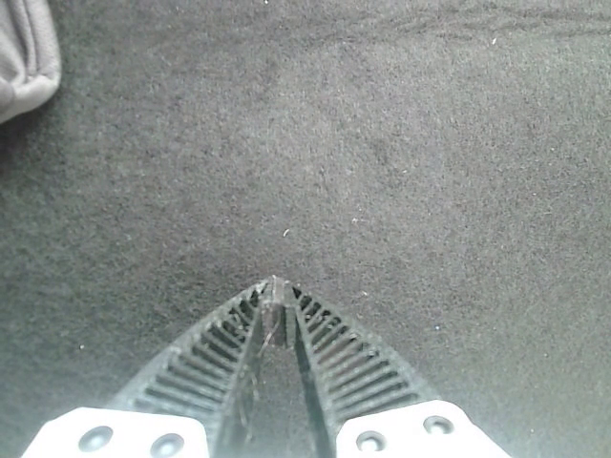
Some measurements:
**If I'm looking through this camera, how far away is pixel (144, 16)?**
177 mm

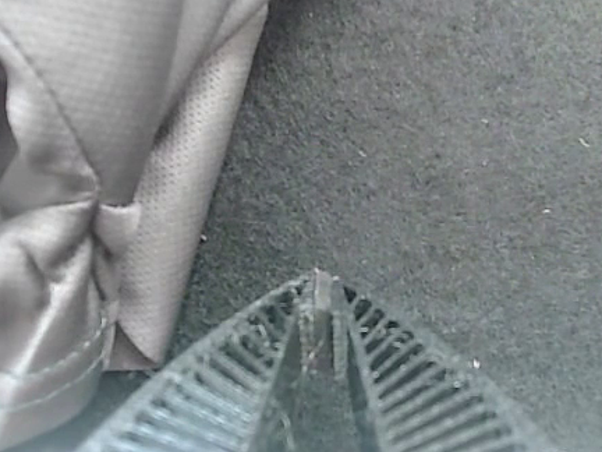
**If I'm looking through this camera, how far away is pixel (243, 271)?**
166 mm

